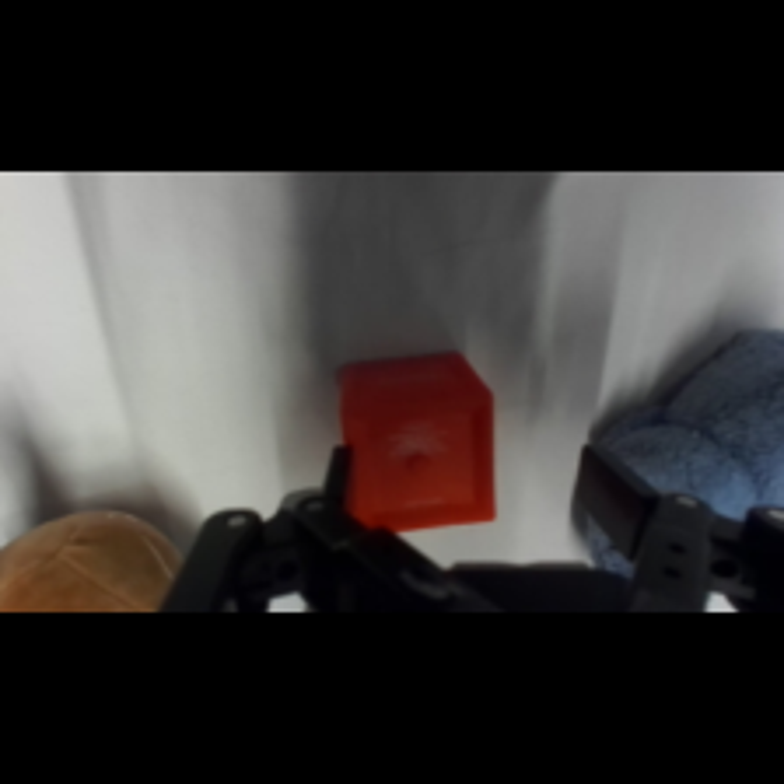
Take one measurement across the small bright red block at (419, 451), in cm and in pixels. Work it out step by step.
Actual span ≈ 7.3 cm
Endpoints: (413, 360), (425, 528)
Apparent span = √((425 - 413)² + (528 - 360)²) = 168 px
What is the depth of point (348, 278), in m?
0.18
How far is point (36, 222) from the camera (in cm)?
17.1
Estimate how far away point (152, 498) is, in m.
0.22
